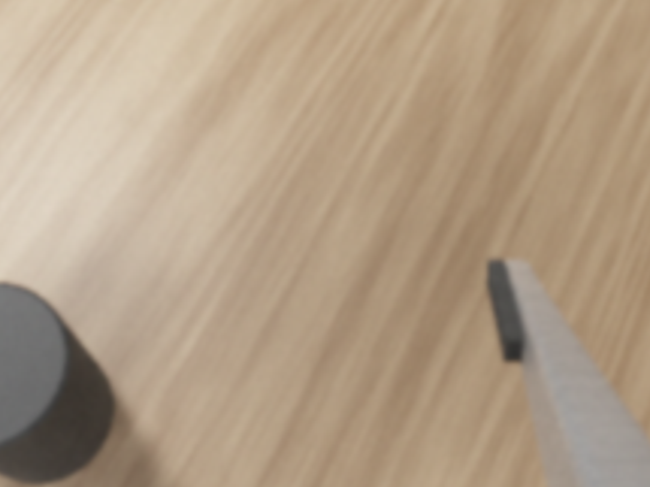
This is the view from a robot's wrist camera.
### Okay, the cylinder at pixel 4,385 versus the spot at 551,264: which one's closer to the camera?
The cylinder at pixel 4,385.

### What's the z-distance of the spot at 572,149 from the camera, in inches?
12.9 in.

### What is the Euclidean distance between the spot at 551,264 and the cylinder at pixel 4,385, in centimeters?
17.4 cm.

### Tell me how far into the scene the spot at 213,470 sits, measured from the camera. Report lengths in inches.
11.4 in.

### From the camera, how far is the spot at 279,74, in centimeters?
33.3 cm.

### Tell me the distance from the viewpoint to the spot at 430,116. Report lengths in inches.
13.0 in.

